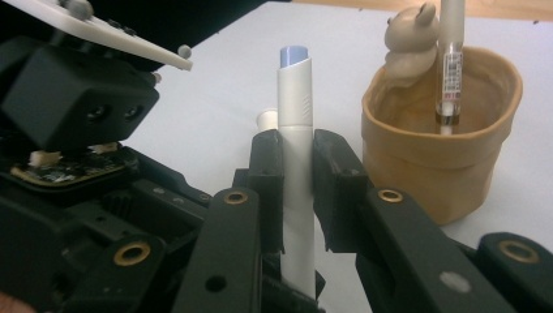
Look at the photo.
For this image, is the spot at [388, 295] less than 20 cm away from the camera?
yes
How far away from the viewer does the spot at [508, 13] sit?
Its depth is about 33.8 cm.
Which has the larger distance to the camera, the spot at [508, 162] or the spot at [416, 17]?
It would be the spot at [508, 162].
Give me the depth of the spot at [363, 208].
That's 7.4 cm.
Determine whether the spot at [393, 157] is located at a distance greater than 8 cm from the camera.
yes
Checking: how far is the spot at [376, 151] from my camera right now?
Depth: 14.5 cm.
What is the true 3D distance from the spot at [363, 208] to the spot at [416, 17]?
~11.3 cm
